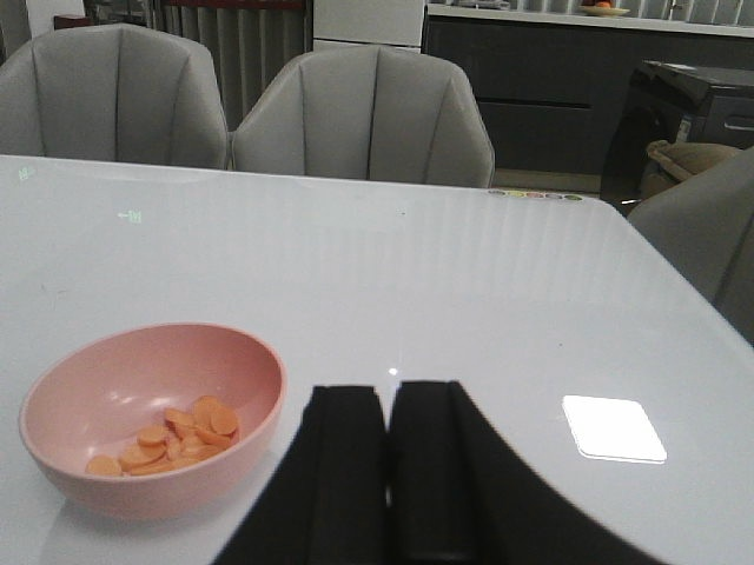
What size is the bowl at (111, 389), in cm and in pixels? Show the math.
Real size: about 13.1 cm
Edge pixels: (44, 475), (278, 358)
Apparent size = sqrt((278 - 44)^2 + (475 - 358)^2) = 262 px
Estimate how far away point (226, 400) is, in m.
0.375
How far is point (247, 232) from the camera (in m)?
0.669
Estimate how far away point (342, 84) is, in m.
1.119
